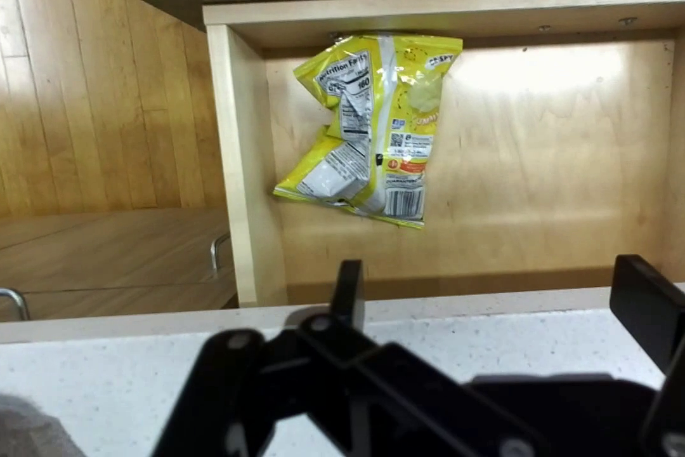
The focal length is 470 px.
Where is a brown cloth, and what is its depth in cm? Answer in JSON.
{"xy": [30, 435], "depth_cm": 26.6}
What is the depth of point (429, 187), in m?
0.402
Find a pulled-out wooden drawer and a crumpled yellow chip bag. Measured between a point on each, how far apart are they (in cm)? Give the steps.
Pulled-out wooden drawer: pixel (549, 171), depth ≈ 39.9 cm
Crumpled yellow chip bag: pixel (385, 133), depth ≈ 34.7 cm
Gap across the image ≈ 14.1 cm
Depth gap = 39.9 - 34.7 = 5.2 cm
Straight-line distance = √(gap across the image² + depth gap²) = √(14.1² + 5.2²) = 15.0 cm
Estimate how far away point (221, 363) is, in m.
0.100
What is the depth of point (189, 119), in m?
1.076
